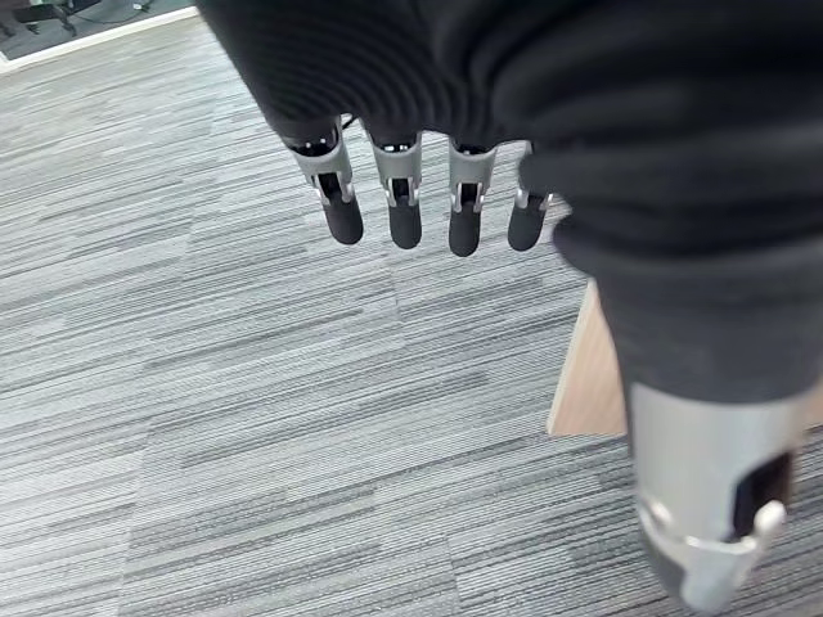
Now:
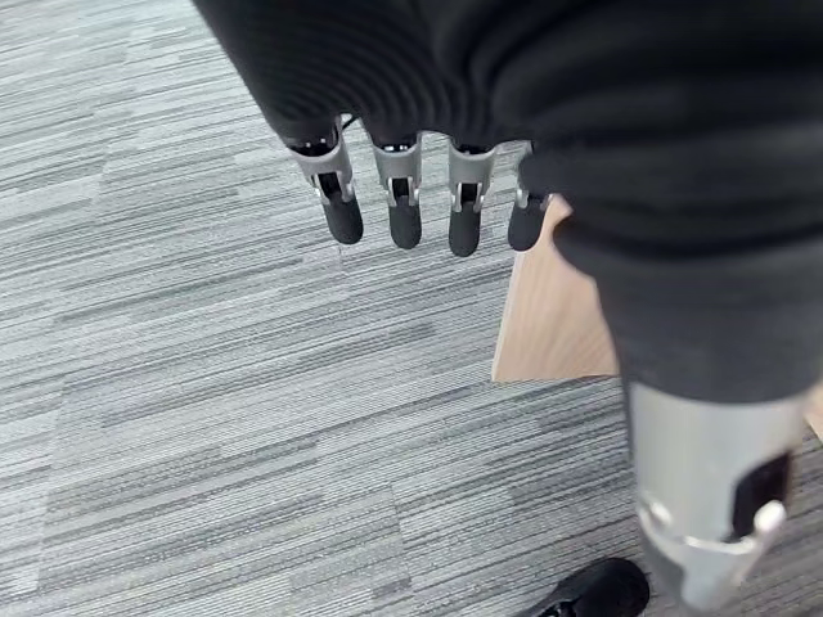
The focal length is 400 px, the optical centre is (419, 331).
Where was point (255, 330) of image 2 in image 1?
[319, 378]
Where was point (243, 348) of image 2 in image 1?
[308, 395]
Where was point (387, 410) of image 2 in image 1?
[442, 460]
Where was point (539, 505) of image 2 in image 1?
[602, 569]
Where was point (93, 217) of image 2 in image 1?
[180, 273]
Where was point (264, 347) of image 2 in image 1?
[327, 394]
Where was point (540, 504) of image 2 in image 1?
[603, 568]
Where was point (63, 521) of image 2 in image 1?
[143, 558]
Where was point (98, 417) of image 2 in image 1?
[178, 458]
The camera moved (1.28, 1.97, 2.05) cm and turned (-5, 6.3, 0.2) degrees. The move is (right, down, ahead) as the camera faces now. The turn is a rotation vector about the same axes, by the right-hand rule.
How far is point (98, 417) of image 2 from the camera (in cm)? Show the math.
Match in image 1: (178, 458)
Lens distortion: small
Without the rotation = (178, 458) rotated by (5, -6.3, -0.2) degrees = (121, 430)
Parallax in x = 121 − 98 = 23 px
Pixels from centre = 121 − 419 = -298 px
Depth = (focal length × move right − pixels from centre × move ahead) ÷ parallax = (400 × 1.28 − (-298) × 2.05) ÷ 23 = (512 − (-610.9)) ÷ 23 = 1122.9 ÷ 23 = 48.8 cm
